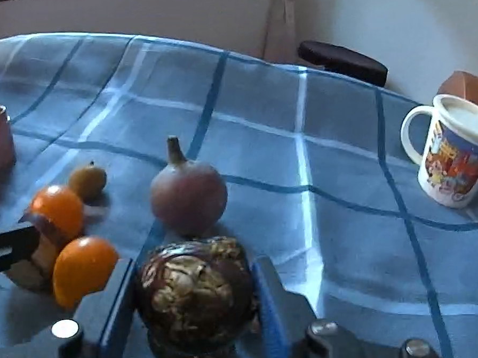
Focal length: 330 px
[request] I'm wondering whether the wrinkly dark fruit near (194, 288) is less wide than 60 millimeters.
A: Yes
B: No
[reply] A
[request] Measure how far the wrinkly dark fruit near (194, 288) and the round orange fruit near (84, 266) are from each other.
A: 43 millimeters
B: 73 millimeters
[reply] B
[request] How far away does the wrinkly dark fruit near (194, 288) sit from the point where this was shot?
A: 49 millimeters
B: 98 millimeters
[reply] B
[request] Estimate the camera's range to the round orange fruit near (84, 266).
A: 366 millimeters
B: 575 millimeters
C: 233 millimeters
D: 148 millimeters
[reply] D
